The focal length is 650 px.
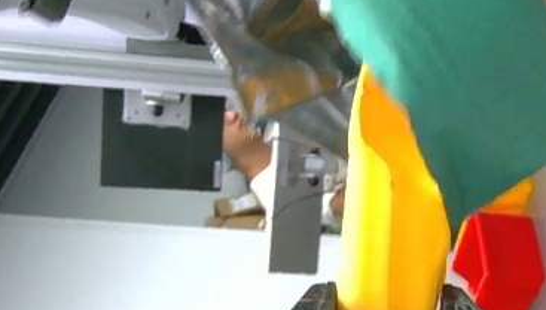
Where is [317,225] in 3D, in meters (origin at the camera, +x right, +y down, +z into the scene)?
(0.101, 0.155, 1.414)

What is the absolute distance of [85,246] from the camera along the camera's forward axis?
3.20 m

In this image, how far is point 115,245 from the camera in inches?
126.67

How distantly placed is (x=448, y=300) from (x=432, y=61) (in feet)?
0.20

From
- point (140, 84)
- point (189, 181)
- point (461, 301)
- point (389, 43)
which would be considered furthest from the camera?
point (189, 181)

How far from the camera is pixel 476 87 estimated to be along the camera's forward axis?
0.16 m

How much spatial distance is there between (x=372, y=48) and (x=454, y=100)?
0.02m

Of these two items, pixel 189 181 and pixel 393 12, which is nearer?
pixel 393 12

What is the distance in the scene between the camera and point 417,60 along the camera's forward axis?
0.16m

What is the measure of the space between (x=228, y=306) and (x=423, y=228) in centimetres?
293.8

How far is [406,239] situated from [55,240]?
329.6cm

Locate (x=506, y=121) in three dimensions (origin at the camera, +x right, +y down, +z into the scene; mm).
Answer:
(60, -9, 161)

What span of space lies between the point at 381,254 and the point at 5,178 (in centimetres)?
387.2

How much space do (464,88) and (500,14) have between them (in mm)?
21

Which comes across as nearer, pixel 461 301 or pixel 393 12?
pixel 461 301

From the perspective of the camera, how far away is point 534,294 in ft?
2.43

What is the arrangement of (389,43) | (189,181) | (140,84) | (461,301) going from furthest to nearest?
(189,181) > (140,84) > (389,43) > (461,301)

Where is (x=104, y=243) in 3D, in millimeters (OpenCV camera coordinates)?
(-773, 427, 3226)

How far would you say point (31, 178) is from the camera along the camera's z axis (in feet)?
12.24

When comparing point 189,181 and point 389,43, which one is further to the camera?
point 189,181

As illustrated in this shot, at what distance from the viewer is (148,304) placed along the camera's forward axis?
9.694ft

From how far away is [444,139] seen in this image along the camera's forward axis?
154 millimetres

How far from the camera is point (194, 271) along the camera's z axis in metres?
3.11
